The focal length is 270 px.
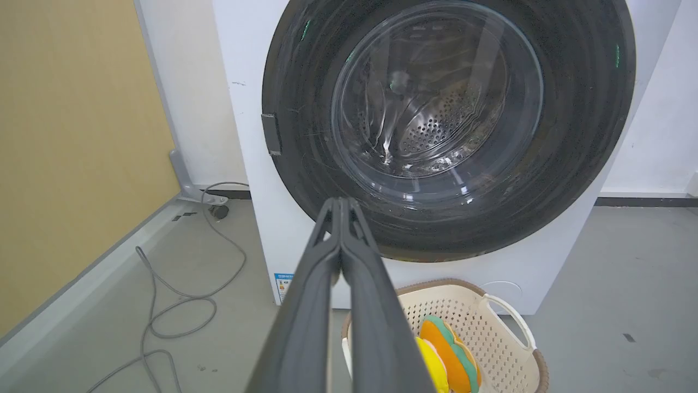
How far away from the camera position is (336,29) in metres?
0.335

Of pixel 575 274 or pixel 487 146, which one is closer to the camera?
pixel 487 146

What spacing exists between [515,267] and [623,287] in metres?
0.457

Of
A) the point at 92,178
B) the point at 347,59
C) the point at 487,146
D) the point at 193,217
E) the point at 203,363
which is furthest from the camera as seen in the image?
the point at 193,217

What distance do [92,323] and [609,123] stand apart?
1134mm

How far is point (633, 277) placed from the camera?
71.1cm

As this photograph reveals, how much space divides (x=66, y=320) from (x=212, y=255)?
38.7cm

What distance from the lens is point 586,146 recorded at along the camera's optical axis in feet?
1.165

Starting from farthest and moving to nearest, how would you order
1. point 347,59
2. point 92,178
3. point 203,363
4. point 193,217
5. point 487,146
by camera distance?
point 193,217 → point 92,178 → point 203,363 → point 487,146 → point 347,59

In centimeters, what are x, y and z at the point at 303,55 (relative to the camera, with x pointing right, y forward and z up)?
(-5.6, 34.7, 17.5)

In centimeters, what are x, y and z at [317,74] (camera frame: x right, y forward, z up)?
(-4.0, 36.9, 16.0)

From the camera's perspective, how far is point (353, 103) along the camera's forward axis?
42.3 cm

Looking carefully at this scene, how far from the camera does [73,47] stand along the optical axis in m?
0.640

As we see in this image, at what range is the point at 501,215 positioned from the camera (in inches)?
16.95

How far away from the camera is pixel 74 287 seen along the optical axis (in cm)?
69.6

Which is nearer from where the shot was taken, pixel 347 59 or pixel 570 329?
pixel 347 59

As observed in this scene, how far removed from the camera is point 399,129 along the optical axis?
0.453m

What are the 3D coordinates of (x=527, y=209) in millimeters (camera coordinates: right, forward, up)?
(287, 415, -32)

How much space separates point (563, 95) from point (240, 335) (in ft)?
2.508

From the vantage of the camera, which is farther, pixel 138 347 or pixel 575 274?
pixel 575 274

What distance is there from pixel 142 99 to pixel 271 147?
78.0cm

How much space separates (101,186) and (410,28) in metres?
0.910

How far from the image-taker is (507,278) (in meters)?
0.543
